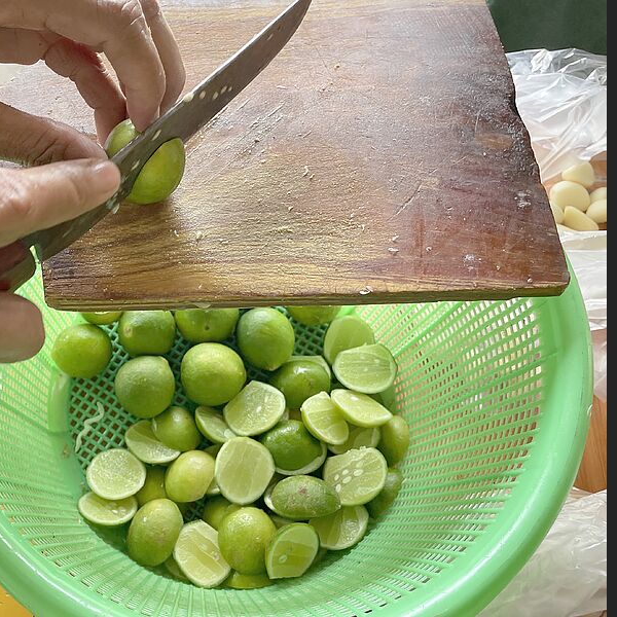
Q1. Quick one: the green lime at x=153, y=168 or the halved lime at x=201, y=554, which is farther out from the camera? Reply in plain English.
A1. I think the halved lime.

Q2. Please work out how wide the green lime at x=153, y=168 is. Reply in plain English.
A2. I'd estimate 3.6 centimeters.

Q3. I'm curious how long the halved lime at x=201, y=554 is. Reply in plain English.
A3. It measures roughly 3.6 centimeters.

